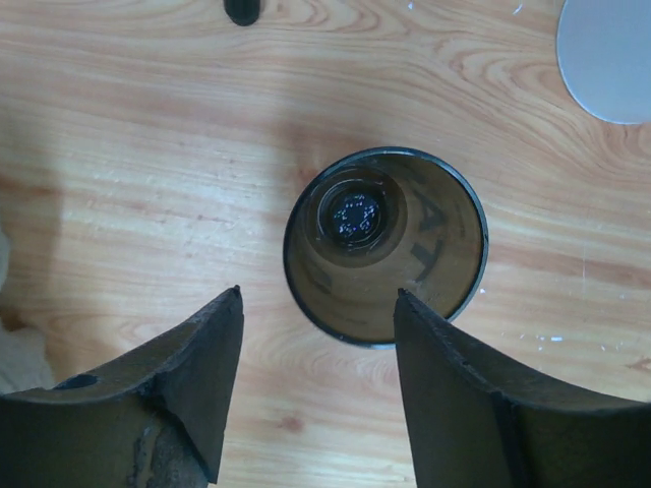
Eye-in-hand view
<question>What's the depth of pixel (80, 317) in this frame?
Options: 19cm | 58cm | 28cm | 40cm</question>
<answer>28cm</answer>
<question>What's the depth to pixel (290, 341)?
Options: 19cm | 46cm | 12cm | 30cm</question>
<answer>30cm</answer>
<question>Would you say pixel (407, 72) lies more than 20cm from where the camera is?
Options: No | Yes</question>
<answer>Yes</answer>
